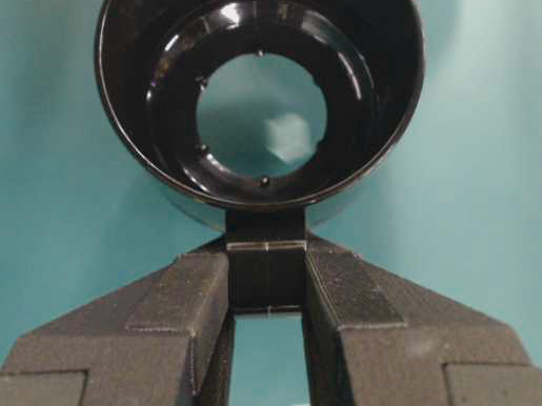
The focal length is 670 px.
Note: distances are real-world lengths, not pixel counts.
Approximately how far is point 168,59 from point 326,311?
8.7 cm

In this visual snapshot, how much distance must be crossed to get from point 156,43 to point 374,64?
53 mm

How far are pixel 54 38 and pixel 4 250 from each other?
75 mm

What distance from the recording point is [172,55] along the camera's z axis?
168 millimetres

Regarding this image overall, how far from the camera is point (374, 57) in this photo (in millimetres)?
163

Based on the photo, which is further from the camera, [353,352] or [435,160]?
[435,160]

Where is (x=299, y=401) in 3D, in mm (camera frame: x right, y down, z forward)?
(9, 60, 202)

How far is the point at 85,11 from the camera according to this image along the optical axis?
0.235 meters

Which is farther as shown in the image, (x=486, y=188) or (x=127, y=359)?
(x=486, y=188)

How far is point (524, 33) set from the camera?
0.744 feet

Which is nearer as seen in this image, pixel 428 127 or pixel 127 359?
pixel 127 359

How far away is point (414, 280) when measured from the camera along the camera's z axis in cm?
20.9

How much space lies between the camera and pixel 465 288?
0.207 metres

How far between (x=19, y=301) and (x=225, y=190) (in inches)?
3.46

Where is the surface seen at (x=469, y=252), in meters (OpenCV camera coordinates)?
(0.063, 0.016, 0.210)

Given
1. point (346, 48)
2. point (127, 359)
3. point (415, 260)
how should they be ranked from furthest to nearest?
point (415, 260), point (346, 48), point (127, 359)

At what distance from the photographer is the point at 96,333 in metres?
0.094

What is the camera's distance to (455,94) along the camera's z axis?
8.76 inches

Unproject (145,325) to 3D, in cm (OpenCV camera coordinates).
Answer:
(-1.8, 1.8, 9.8)

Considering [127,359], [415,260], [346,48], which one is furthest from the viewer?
[415,260]

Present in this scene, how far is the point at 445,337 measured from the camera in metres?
0.094

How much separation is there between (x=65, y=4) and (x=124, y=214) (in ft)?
0.260

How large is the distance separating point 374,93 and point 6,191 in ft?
0.418
